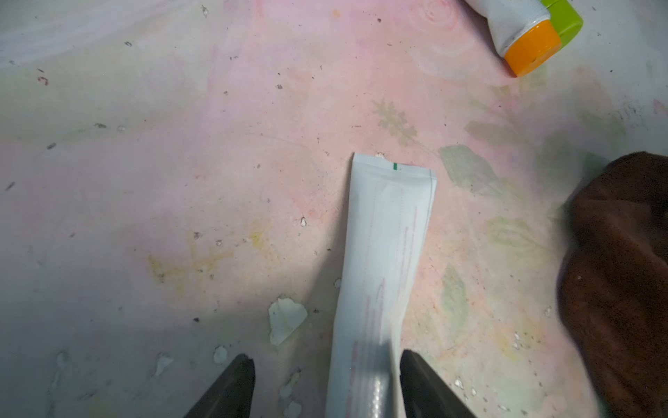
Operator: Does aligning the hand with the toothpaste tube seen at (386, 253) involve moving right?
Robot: yes
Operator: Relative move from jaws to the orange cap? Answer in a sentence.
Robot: The move is 14.5 cm to the right, 11.5 cm up and 13.8 cm forward.
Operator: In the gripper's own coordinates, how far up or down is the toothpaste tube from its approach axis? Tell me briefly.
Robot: You need 2.0 cm up.
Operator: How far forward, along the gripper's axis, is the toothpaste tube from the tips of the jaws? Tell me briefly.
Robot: Looks like 3.6 cm.
